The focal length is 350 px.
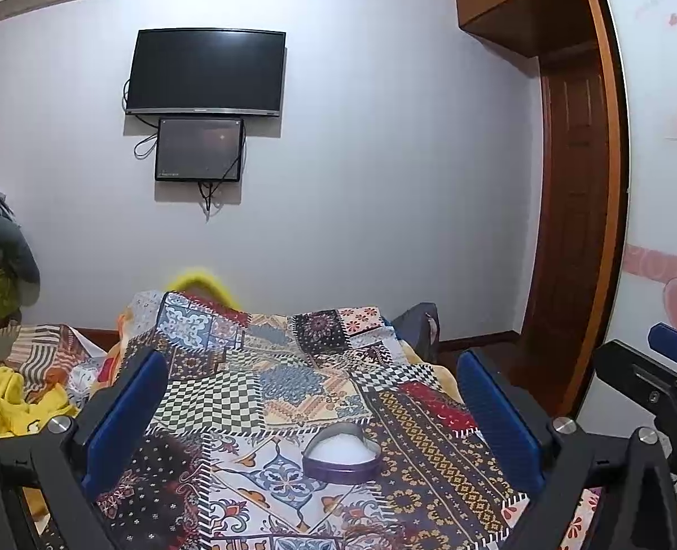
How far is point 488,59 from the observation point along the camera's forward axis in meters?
1.750

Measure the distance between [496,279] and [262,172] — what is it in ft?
5.223

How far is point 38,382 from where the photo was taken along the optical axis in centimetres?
65.6

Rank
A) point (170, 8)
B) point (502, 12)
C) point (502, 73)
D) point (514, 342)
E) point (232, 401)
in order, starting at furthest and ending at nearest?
point (514, 342)
point (502, 73)
point (502, 12)
point (170, 8)
point (232, 401)

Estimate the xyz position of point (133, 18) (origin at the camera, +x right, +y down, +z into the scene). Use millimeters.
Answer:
(-995, -1265, 1139)

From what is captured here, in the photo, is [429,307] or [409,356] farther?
[429,307]

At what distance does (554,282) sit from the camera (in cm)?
189.3

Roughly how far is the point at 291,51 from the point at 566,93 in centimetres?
170.1

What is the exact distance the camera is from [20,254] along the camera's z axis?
1.127 m

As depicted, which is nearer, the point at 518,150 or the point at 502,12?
the point at 502,12

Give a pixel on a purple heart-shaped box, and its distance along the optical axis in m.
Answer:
(342, 459), 0.399 m

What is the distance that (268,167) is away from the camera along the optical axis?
1.540 meters

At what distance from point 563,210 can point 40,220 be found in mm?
2930

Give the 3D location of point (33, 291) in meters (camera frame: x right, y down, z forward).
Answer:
(-1.574, 0.119, 1.282)

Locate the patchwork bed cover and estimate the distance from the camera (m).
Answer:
[430, 463], 0.406 m

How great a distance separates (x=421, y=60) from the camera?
163.1 cm

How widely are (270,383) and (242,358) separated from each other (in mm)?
174

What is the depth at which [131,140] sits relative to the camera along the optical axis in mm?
1310

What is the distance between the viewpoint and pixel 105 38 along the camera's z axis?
3.675 feet
